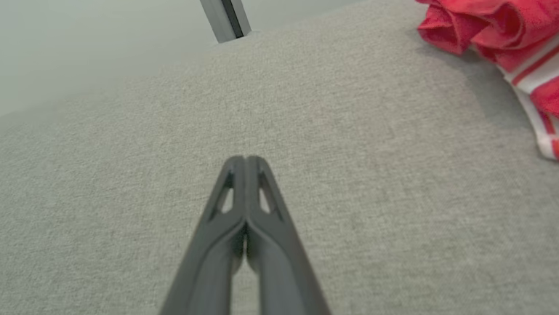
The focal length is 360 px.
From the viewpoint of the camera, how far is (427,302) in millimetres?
136

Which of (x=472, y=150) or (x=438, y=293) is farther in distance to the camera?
(x=472, y=150)

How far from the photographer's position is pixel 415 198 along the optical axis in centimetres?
16.6

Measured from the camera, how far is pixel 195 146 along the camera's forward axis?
239 mm

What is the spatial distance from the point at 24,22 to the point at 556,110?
2.661 ft

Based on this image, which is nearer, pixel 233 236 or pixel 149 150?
pixel 233 236

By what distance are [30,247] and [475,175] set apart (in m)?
0.254

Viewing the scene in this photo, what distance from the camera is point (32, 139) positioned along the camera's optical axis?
1.104 feet

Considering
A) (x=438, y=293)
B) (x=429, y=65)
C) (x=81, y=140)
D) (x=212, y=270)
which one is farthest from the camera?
(x=81, y=140)

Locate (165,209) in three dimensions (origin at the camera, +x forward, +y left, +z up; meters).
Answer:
(0.203, 0.066, -0.030)

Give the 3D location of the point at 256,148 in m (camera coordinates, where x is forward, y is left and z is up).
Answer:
(0.220, 0.014, 0.006)

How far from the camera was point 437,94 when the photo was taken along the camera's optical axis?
0.212 metres

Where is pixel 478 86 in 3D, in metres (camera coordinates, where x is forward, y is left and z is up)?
(0.207, -0.111, 0.040)

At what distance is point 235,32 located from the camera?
2.267ft

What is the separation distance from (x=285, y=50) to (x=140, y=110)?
139 millimetres

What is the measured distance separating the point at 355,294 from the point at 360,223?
3.3 centimetres

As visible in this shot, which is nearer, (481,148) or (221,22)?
(481,148)

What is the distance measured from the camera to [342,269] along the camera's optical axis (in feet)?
0.500

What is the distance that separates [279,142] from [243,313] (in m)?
0.102

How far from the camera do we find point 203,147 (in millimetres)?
236

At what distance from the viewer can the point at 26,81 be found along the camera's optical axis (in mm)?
718

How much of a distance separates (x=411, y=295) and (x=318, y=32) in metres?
0.252

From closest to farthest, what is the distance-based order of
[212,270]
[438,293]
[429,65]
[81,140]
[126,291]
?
[212,270], [438,293], [126,291], [429,65], [81,140]
